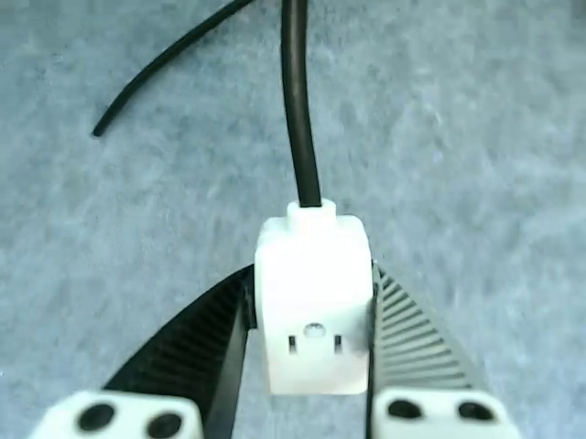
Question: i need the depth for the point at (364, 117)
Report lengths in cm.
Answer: approx. 15.5 cm

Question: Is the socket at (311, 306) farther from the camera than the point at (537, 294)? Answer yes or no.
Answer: no

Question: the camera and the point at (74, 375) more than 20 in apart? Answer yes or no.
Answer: no

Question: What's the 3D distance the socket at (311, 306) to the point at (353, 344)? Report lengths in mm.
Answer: approx. 16 mm

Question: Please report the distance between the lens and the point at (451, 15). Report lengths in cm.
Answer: approx. 13.8 cm

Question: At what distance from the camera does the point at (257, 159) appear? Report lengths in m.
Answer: approx. 0.164 m

